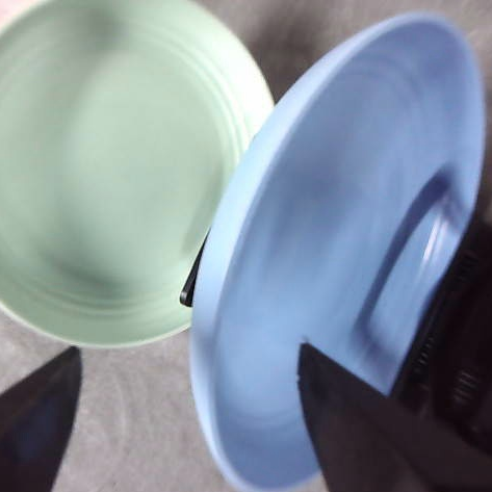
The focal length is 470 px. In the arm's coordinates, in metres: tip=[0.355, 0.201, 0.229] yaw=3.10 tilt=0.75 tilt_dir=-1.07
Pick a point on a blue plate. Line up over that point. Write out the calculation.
Blue plate: pixel (343, 213)
Spot straight below the gripper: (198, 361)
Gap right in the picture ≈ 0.031 m
Gap up in the picture ≈ 0.066 m
Picture right, in the arm's axes = (cos(yaw), sin(yaw)) = (cos(3.10), sin(3.10)) = (-0.999, 0.042)
Picture up, in the arm's axes = (-sin(yaw), cos(yaw)) = (-0.042, -0.999)
Move = gap right · picture right + gap up · picture up = 0.031 · (-0.999, 0.042) + 0.066 · (-0.042, -0.999) = (-0.034, -0.065) m
Target = tip + move = (0.355, 0.201) + (-0.034, -0.065) = (0.321, 0.136) m
Length of the move = √((-0.034)² + (-0.065)²) = 0.073 m
Lined up before moving (within 0.02 m)? 0.073 ≥ 0.02, so no
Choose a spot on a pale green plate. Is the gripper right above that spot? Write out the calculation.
Pale green plate: pixel (101, 120)
Spot straight below the gripper: (198, 361)
Gap right in the picture ≈ -0.091 m
Gap up in the picture ≈ 0.131 m
Picture right, in the arm's axes = (cos(yaw), sin(yaw)) = (cos(3.10), sin(3.10)) = (-0.999, 0.042)
Picture up, in the arm's axes = (-sin(yaw), cos(yaw)) = (-0.042, -0.999)
Move = gap right · picture right + gap up · picture up = -0.091 · (-0.999, 0.042) + 0.131 · (-0.042, -0.999) = (0.085, -0.135) m
Target = tip + move = (0.355, 0.201) + (0.085, -0.135) = (0.440, 0.066) m
Length of the move = √(0.085² + (-0.135)²) = 0.160 m
Lined up (within 0.02 m)? 0.160 ≥ 0.02, so no
